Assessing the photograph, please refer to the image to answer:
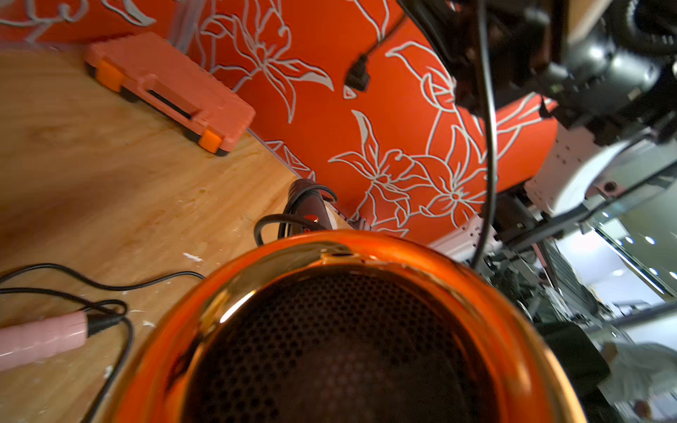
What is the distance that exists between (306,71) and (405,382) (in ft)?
2.36

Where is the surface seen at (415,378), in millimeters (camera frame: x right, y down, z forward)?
(20, 46, 66)

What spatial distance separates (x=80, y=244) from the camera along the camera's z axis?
29.9cm

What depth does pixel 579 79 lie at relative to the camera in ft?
0.57

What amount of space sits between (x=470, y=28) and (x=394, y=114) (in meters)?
0.51

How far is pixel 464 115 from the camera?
626 millimetres

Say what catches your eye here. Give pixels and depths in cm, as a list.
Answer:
- orange tool case (172, 91): 48.4 cm

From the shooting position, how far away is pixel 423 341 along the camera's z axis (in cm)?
7.0

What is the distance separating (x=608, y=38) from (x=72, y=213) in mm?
574

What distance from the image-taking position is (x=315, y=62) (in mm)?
642

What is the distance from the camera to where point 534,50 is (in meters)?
0.16

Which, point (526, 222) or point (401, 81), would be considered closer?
point (526, 222)

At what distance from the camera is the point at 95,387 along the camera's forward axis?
245 mm

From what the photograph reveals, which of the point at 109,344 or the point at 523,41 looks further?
the point at 109,344

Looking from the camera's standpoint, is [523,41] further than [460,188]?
No

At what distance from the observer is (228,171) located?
1.763ft

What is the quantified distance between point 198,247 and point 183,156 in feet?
0.64

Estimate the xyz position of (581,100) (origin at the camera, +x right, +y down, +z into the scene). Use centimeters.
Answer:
(19.1, -7.8, 18.8)
